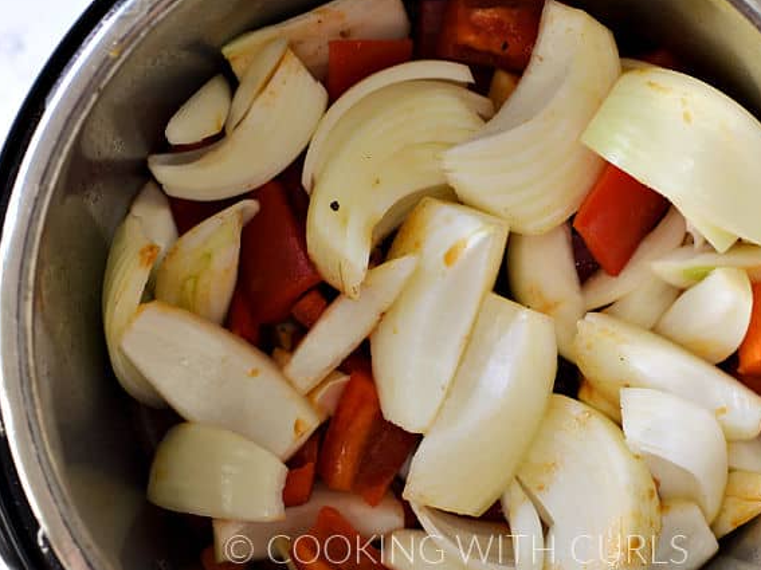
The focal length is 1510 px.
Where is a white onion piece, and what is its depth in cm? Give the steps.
Location: (542, 129)
Endpoints: (502, 215), (591, 19)
Span in the image = sqrt((591 - 502)^2 + (215 - 19)^2) = 215 px
Real span ≈ 5.4 cm
Depth = focal length * real span / span in the image = 1510 * 5.4 / 215 = 37.9 cm
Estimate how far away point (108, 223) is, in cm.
38.3
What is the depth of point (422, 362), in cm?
37.6
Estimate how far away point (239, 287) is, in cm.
39.3
